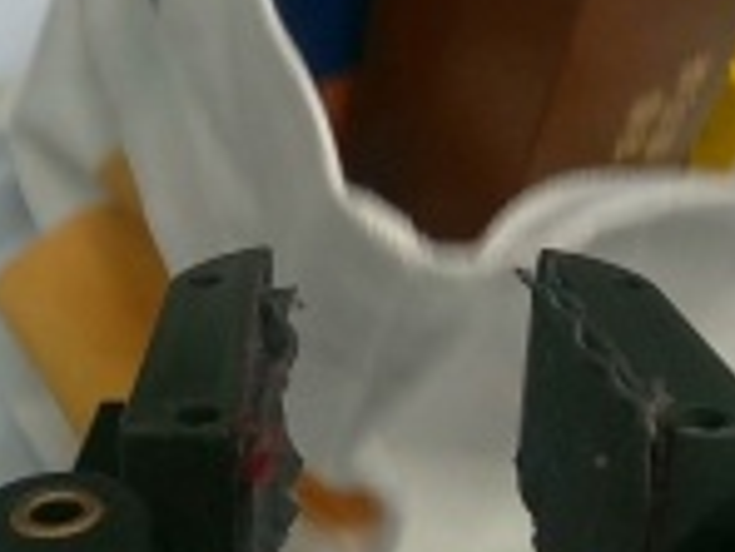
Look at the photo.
Can you tell how far pixel (91, 52) is from the camera?
=> 0.25 meters.
Pixel (702, 539) or pixel (653, 161), which one's closer?
=> Pixel (702, 539).
Between pixel (141, 460) and pixel (538, 111), which is nearer the lens?
=> Pixel (141, 460).
Say the depth of pixel (658, 92).
=> 0.21 meters.
Tell me the distance between the camera and pixel (220, 544).
=> 0.08 meters.
Tell me the distance between pixel (220, 544) and pixel (538, 111).
=> 0.14 meters.
